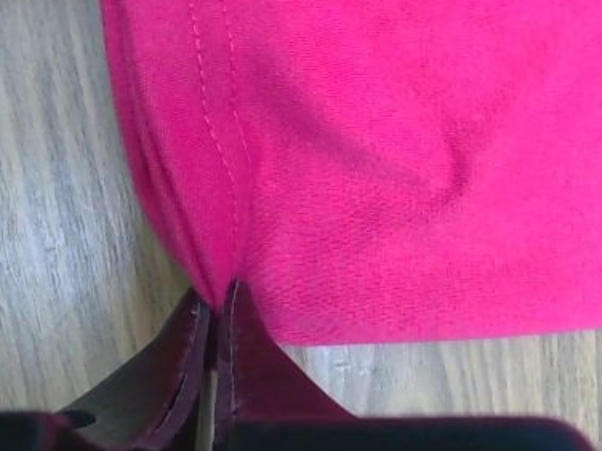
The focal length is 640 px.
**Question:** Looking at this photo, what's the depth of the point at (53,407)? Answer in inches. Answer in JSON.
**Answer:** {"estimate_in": 5.9}

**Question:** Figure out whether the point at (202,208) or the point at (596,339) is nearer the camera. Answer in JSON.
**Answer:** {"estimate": "point at (202,208)"}

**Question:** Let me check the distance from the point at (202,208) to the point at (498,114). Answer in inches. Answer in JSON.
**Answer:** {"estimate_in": 2.7}

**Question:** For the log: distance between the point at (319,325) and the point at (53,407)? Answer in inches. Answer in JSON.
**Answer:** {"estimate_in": 2.7}

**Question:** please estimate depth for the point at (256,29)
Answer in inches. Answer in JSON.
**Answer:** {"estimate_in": 5.1}

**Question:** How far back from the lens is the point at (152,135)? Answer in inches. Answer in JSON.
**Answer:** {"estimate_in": 5.2}

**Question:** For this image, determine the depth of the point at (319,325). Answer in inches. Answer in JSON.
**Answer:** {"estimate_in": 5.8}

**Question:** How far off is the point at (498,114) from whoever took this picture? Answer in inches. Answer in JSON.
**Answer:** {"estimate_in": 5.7}

